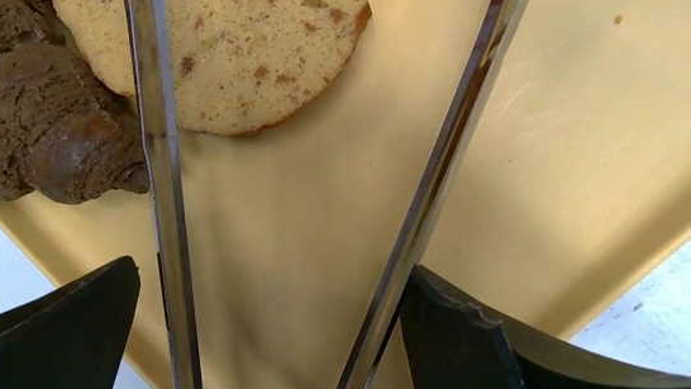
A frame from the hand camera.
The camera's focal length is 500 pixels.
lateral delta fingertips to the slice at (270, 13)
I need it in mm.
2 mm right
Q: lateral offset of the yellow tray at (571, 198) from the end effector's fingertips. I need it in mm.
85 mm right
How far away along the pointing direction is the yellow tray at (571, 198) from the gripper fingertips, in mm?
About 9 mm
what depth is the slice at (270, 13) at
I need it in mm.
About 130 mm
